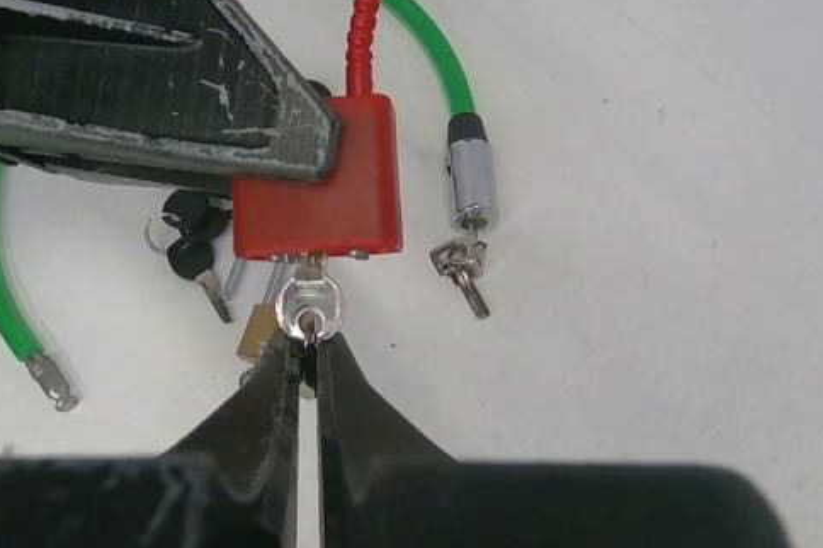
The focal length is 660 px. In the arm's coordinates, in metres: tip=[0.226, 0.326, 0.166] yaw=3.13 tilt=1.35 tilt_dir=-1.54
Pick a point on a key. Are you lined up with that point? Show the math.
Key: at (191, 261)
Spot straight below the gripper: (310, 345)
Offset right in the picture ≈ -0.085 m
Offset up in the picture ≈ 0.098 m
Picture right, in the arm's axes = (cos(yaw), sin(yaw)) = (cos(3.13), sin(3.13)) = (-1.000, 0.012)
Picture up, in the arm's axes = (-sin(yaw), cos(yaw)) = (-0.012, -1.000)
Move = offset right × picture right + offset up × picture up = -0.085 × (-1.000, 0.012) + 0.098 × (-0.012, -1.000) = (0.084, -0.099) m
Target = tip + move = (0.226, 0.326) + (0.084, -0.099) = (0.310, 0.227) m
Distance to move = √(0.084² + (-0.099)²) = 0.130 m
Lined up (within 0.02 m)? 0.130 ≥ 0.02, so no
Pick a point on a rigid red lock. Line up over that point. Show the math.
Rigid red lock: at (342, 215)
Spot straight below the gripper: (310, 345)
Offset right in the picture ≈ 0.011 m
Offset up in the picture ≈ 0.015 m
Picture right, in the arm's axes = (cos(yaw), sin(yaw)) = (cos(3.13), sin(3.13)) = (-1.000, 0.012)
Picture up, in the arm's axes = (-sin(yaw), cos(yaw)) = (-0.012, -1.000)
Move = offset right × picture right + offset up × picture up = 0.011 × (-1.000, 0.012) + 0.015 × (-0.012, -1.000) = (-0.011, -0.015) m
Target = tip + move = (0.226, 0.326) + (-0.011, -0.015) = (0.215, 0.311) m
Distance to move = √((-0.011)² + (-0.015)²) = 0.019 m
Lined up to begin with (within 0.02 m)? 0.019 < 0.02, so yes
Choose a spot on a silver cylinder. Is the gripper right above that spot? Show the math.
Silver cylinder: at (468, 155)
Spot straight below the gripper: (310, 345)
Offset right in the picture ≈ 0.052 m
Offset up in the picture ≈ 0.136 m
Picture right, in the arm's axes = (cos(yaw), sin(yaw)) = (cos(3.13), sin(3.13)) = (-1.000, 0.012)
Picture up, in the arm's axes = (-sin(yaw), cos(yaw)) = (-0.012, -1.000)
Move = offset right × picture right + offset up × picture up = 0.052 × (-1.000, 0.012) + 0.136 × (-0.012, -1.000) = (-0.054, -0.135) m
Target = tip + move = (0.226, 0.326) + (-0.054, -0.135) = (0.172, 0.191) m
Distance to move = √((-0.054)² + (-0.135)²) = 0.145 m
Lined up (within 0.02 m)? 0.145 ≥ 0.02, so no
